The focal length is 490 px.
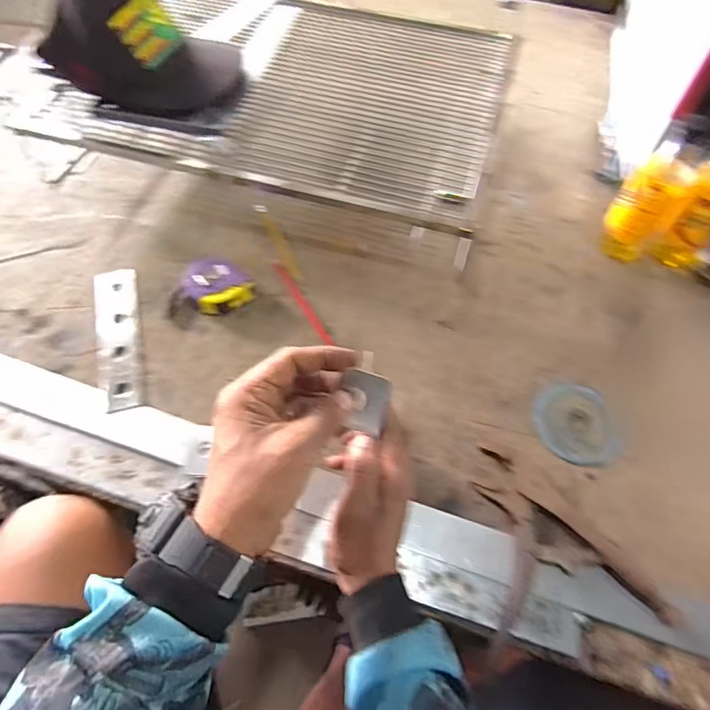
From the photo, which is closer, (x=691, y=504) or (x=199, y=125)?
(x=691, y=504)

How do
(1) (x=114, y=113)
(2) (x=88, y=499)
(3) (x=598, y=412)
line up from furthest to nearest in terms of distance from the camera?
(1) (x=114, y=113) > (3) (x=598, y=412) > (2) (x=88, y=499)

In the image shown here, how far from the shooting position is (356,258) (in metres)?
0.640

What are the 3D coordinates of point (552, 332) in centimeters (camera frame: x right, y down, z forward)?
(23.9, -2.7, 59.3)

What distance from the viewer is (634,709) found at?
17.92 inches

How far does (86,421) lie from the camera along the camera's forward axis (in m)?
0.525

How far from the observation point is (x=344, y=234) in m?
0.662

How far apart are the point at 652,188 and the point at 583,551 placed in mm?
415

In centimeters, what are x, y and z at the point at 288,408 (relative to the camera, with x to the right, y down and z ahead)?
(-4.7, 3.8, 35.0)

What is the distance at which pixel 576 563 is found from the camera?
45.6 cm

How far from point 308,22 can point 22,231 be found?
0.532 meters

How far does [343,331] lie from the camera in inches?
23.36

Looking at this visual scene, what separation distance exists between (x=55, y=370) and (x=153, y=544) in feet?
1.213

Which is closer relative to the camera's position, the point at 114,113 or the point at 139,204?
the point at 114,113

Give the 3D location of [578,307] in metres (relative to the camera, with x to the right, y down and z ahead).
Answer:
(0.279, -0.059, 0.612)

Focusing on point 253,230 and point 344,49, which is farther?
point 344,49

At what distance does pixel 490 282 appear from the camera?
0.643 meters

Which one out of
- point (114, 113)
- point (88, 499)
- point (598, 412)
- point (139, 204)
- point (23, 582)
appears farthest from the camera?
point (139, 204)

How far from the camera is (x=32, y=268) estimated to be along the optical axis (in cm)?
63.3

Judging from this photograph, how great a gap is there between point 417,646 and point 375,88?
0.725 m

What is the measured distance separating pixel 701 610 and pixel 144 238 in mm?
750

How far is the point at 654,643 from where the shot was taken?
1.419ft

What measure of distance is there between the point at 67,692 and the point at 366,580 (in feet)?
0.659
